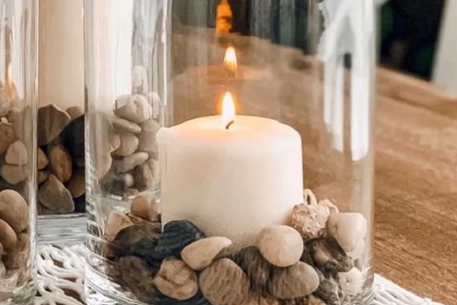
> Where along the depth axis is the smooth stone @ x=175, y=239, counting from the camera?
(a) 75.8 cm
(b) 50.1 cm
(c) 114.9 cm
c
